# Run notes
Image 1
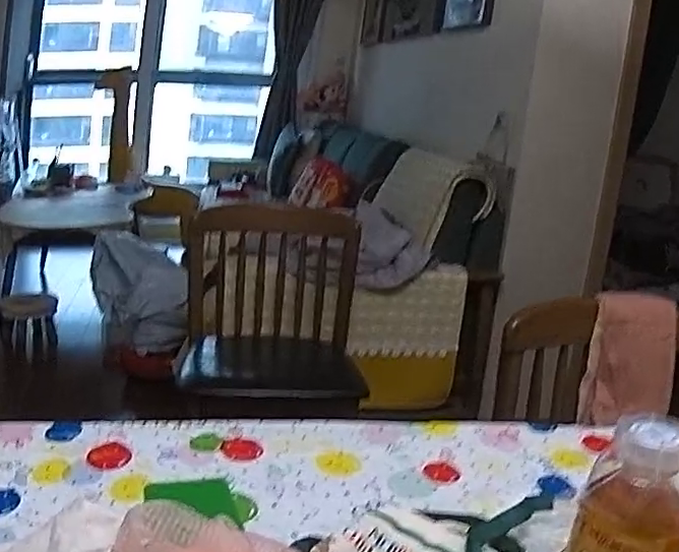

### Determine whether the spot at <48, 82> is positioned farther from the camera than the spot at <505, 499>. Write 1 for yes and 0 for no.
1

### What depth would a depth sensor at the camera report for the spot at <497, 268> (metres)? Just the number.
2.26

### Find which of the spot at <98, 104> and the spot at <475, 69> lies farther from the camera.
spot at <98, 104>

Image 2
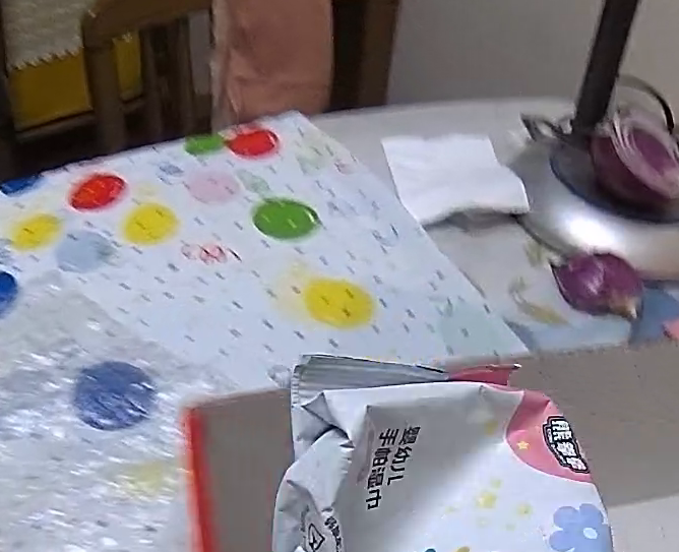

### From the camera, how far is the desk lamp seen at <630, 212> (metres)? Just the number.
0.48

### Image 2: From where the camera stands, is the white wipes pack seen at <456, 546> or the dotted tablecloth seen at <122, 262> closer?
white wipes pack

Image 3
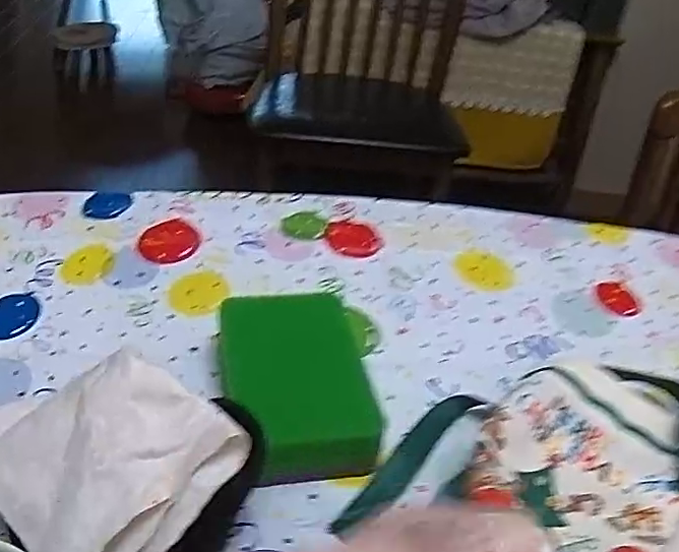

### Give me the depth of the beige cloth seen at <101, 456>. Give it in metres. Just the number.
0.28

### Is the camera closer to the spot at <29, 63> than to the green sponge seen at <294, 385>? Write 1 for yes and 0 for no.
0

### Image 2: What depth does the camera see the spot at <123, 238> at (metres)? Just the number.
0.49

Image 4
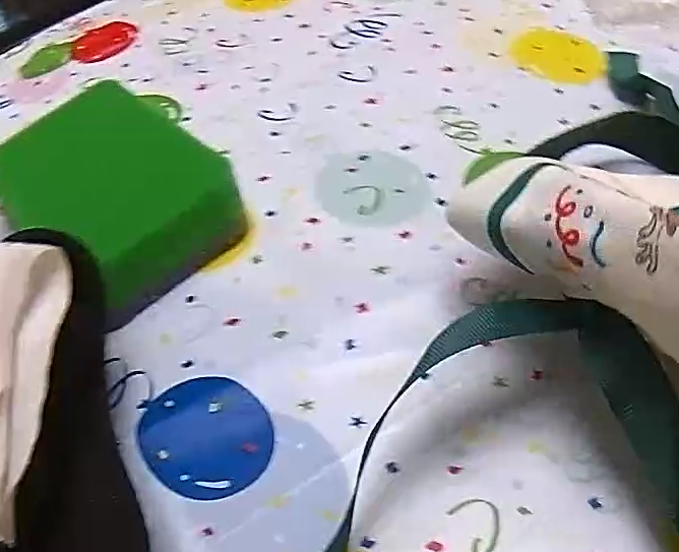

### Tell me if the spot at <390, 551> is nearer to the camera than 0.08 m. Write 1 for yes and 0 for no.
0

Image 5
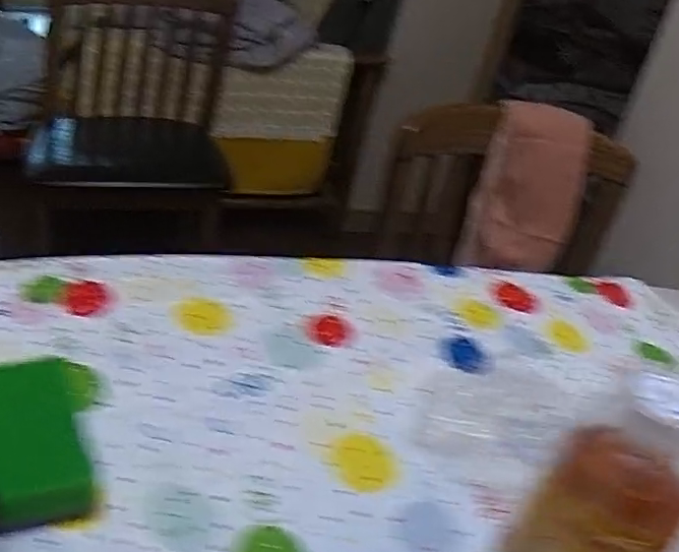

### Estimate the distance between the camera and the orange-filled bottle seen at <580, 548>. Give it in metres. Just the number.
0.26

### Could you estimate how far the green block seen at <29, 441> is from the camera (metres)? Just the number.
0.38

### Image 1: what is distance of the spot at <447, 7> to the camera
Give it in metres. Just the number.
2.92

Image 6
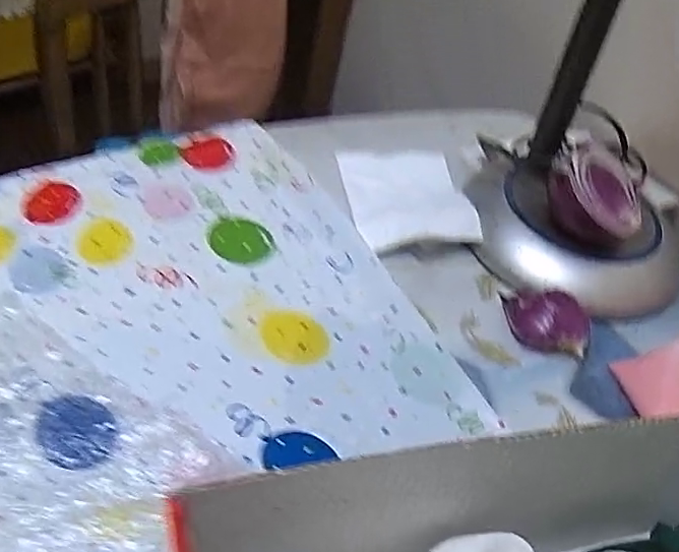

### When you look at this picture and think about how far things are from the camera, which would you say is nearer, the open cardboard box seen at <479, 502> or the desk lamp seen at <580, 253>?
open cardboard box

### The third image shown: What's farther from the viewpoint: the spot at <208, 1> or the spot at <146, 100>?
spot at <146, 100>

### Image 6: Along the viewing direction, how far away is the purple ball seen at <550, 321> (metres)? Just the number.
0.45

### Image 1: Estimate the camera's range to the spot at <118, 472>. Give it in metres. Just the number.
0.63

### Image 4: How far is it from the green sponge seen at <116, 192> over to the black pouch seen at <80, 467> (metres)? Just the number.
0.11

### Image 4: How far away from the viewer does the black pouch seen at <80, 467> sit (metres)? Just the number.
0.18

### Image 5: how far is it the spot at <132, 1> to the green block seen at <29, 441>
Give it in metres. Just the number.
1.46

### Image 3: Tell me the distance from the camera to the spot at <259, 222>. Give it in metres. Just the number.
0.53

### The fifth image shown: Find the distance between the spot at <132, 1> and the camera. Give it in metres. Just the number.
1.61

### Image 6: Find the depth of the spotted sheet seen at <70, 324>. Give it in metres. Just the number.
0.43

